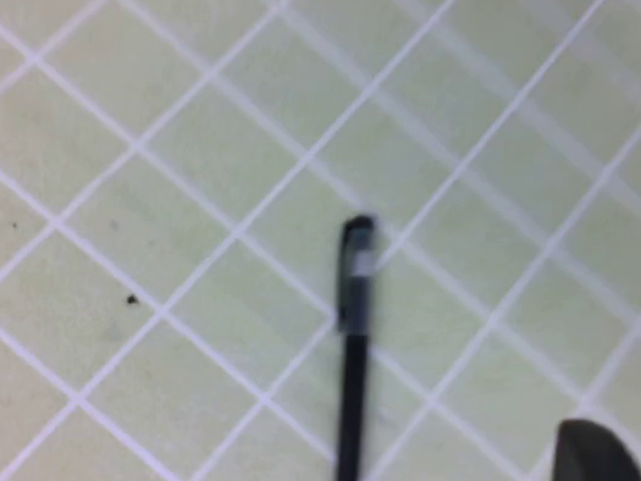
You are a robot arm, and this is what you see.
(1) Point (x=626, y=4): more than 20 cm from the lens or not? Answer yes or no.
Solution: yes
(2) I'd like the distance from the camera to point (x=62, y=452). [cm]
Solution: I'd estimate 23.9 cm.
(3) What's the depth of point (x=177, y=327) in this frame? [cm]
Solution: Roughly 25.6 cm from the viewpoint.
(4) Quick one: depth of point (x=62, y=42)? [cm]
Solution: 27.0 cm.
